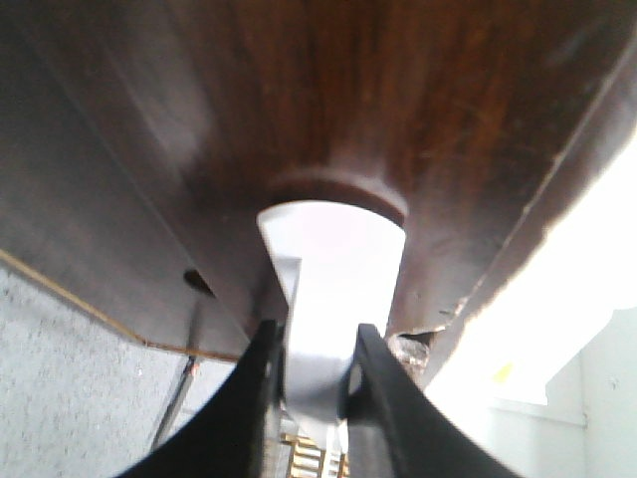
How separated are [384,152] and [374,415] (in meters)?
0.043

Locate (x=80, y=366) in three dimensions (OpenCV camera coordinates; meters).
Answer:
(-0.144, 0.089, 0.299)

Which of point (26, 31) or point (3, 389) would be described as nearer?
point (26, 31)

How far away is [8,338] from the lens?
0.238 metres

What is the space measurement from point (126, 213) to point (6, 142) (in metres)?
0.030

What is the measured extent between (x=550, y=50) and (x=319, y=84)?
3.1 cm

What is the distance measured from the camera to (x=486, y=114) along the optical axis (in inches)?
2.85

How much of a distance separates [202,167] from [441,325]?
87mm

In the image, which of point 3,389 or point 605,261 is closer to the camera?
point 605,261

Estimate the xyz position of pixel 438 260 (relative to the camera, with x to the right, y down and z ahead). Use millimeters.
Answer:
(27, 9, 110)

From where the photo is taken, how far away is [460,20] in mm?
62

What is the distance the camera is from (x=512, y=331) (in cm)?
19.4

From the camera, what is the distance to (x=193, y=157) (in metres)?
0.089

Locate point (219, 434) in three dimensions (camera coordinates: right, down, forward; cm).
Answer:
(-1.4, 3.0, 6.9)

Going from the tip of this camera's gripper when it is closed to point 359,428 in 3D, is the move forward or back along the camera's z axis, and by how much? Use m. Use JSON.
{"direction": "back", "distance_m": 0.026}

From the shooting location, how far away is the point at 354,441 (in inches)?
3.75

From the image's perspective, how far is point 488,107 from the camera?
0.071 m

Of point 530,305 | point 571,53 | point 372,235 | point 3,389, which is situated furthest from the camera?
point 3,389

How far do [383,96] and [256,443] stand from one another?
52mm

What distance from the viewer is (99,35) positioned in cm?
6.9

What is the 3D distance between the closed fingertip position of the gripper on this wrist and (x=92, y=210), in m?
0.069

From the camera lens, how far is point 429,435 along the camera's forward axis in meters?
0.072

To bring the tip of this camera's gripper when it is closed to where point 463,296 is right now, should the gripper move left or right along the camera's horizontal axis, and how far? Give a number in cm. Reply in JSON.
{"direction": "right", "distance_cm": 3.7}

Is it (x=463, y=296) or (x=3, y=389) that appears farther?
(x=3, y=389)

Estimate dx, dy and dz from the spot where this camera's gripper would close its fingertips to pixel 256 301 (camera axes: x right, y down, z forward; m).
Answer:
(-0.018, -0.009, 0.029)

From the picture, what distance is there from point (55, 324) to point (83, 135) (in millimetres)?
216

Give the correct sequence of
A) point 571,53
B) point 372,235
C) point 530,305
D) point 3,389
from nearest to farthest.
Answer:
point 571,53 < point 372,235 < point 530,305 < point 3,389
